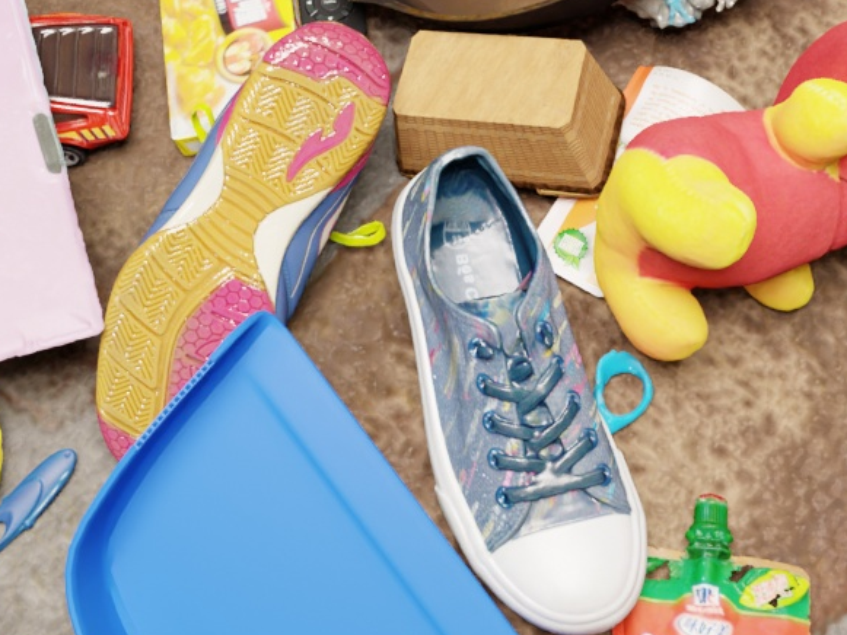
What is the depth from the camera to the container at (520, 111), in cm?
67.9
